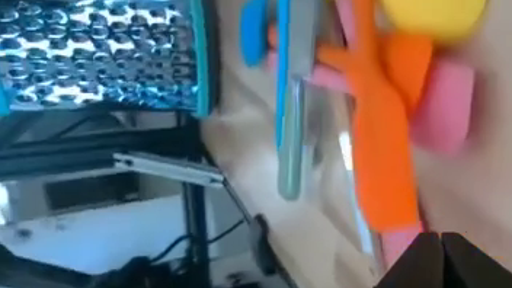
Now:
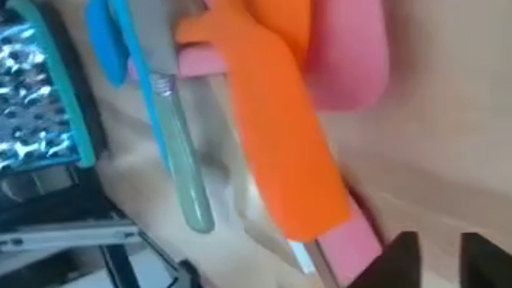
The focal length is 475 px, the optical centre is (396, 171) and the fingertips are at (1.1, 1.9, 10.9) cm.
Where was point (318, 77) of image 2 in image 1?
[416, 123]
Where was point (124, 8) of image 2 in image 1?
[285, 26]
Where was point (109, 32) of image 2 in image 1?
[260, 29]
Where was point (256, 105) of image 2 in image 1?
[371, 132]
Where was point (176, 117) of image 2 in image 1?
[298, 110]
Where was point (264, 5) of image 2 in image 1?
[392, 66]
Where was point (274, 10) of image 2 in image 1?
[398, 73]
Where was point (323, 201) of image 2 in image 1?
[397, 207]
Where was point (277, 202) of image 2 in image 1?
[367, 199]
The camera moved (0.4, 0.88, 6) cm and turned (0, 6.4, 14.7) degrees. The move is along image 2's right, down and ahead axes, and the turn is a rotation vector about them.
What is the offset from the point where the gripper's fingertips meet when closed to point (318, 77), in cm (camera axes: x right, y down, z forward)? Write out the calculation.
Same point in image 1: (416, 123)
Lens distortion: small
Corrected for the turn = (416, 123) rotated by (0, -6.4, -14.7) degrees = (351, 126)
Disparity in y = 126 - 77 = 49 px
Pixels from centre = 126 - 171 = -45 px
Depth = (focal length * move down - pixels from centre * move ahead) / disparity = (475 * 0.88 - (-45) * 6) / 49 = (418 - (-270)) / 49 = 688 / 49 = 14.0 cm
Right of the camera = (x - centre x) * depth / focal length = (318 - 396) * 14.0 / 475 = -2.3 cm
Down from the camera = (y - centre y) * depth / focal length = (77 - 171) * 14.0 / 475 = -2.8 cm
Offset = (right, down, depth) - fingertips = (-2.3, -2.8, 14.0) - (1.1, 1.9, 10.9) = (-3.4, -4.7, 3.1) cm
If I closed now, would that point be between the fingertips? no
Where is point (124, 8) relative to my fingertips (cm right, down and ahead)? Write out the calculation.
Same point in image 1: (285, 26)
Lens distortion: small
Corrected for the turn = (285, 26) rotated by (0, -6.4, -14.7) degrees = (193, 62)
Disparity in x = 193 - 124 = 69 px
Pixels from centre = 193 - 396 = -203 px
Depth = (focal length * move right - pixels from centre * move ahead) / disparity = (475 * 0.4 - (-203) * 6) / 69 = (190 - (-1218)) / 69 = 1408 / 69 = 20.4 cm
Right of the camera: about -11.8 cm
Down from the camera: about -7.1 cm
Offset = (right, down, depth) - fingertips = (-11.8, -7.1, 20.4) - (1.1, 1.9, 10.9) = (-12.9, -9.0, 9.5) cm
If I closed now, would that point be between the fingertips? no
